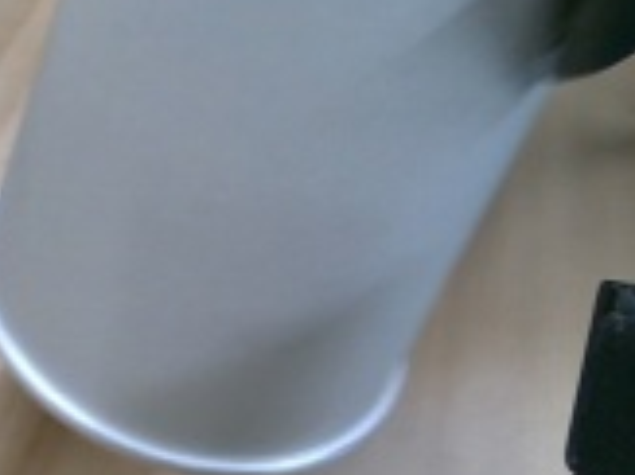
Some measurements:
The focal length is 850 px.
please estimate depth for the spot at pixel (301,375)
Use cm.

That's 14.0 centimetres.

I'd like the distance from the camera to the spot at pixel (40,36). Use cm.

The camera is 26.2 centimetres from the spot at pixel (40,36).

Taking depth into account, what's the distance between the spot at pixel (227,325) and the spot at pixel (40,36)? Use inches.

I'd say 6.7 inches.

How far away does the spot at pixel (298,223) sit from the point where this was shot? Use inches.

Roughly 4.8 inches from the viewpoint.

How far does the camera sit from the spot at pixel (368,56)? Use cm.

Depth: 11.1 centimetres.

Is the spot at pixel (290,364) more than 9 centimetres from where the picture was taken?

yes

